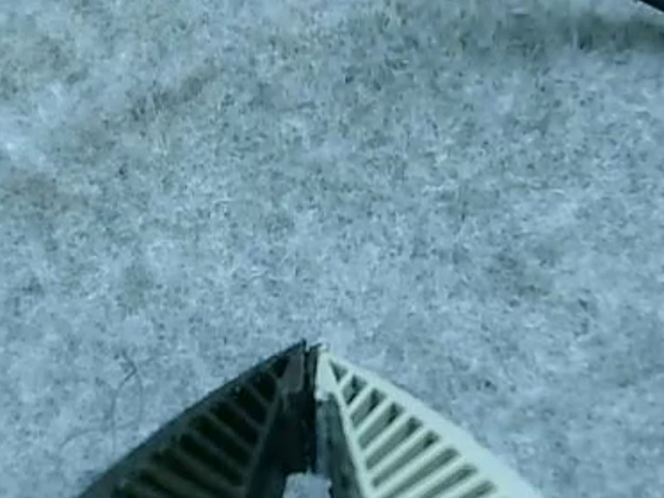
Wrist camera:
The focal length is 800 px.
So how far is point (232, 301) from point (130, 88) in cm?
4.3cm
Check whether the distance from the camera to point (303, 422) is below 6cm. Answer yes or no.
no
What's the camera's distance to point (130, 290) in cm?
14.4cm
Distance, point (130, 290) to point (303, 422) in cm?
4.3cm
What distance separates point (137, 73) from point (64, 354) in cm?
5.2cm
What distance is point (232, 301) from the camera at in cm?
14.3cm
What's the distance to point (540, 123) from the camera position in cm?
14.3cm
